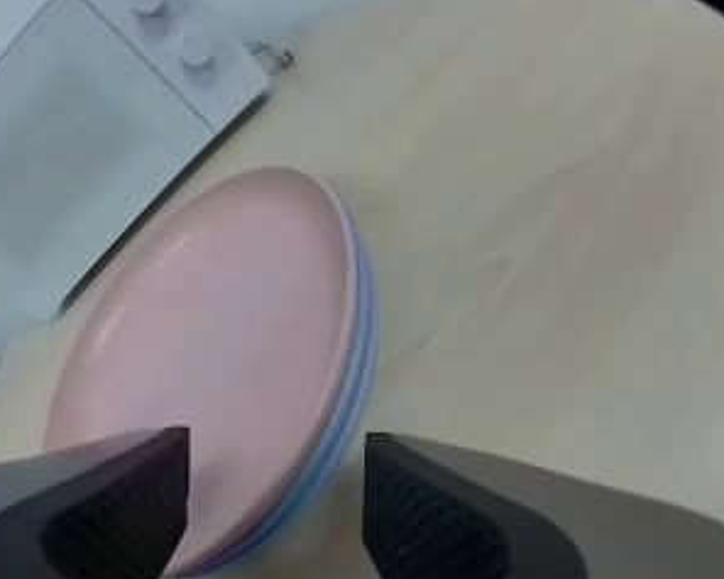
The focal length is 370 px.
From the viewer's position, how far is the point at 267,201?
6.87 inches

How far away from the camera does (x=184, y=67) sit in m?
0.33

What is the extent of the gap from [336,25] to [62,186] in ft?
1.43

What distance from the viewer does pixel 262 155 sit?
0.35 metres

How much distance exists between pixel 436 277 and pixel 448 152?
92 millimetres

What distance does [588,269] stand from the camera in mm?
152

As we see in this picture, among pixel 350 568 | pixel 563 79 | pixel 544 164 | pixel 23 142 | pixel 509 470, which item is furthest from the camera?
pixel 23 142

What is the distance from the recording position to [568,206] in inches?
6.73

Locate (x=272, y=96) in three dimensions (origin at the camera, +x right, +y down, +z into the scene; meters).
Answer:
(-0.105, -0.245, 0.419)

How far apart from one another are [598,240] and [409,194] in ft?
0.35

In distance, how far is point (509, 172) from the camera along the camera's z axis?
0.20 m

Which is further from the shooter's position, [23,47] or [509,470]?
[23,47]

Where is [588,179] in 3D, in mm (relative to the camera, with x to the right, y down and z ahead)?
(114, -52, 172)

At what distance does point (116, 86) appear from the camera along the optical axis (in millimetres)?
299

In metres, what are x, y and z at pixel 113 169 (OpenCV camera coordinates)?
(-0.279, -0.137, 0.345)

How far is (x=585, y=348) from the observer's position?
0.453ft

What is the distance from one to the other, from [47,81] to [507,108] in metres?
0.42

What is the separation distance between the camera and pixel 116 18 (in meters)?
0.26

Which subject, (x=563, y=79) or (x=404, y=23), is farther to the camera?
(x=404, y=23)

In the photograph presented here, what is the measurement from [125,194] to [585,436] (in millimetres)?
462

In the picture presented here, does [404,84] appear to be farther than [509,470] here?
Yes

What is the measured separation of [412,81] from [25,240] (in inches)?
18.14

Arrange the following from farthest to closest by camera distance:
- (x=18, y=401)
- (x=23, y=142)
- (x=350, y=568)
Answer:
(x=18, y=401) > (x=23, y=142) > (x=350, y=568)
